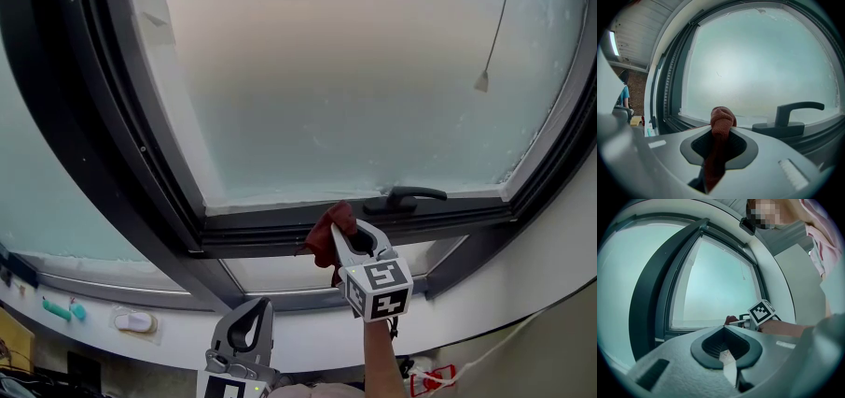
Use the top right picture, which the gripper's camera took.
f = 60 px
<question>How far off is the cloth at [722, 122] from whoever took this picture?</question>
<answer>8.5 cm</answer>
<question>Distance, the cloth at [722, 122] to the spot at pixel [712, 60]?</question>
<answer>21.6 cm</answer>
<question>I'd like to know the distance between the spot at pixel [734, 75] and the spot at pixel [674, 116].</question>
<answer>30.4 cm</answer>
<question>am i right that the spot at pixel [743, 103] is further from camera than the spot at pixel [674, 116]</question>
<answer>no</answer>
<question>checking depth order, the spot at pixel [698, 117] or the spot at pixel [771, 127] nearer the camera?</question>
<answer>the spot at pixel [771, 127]</answer>
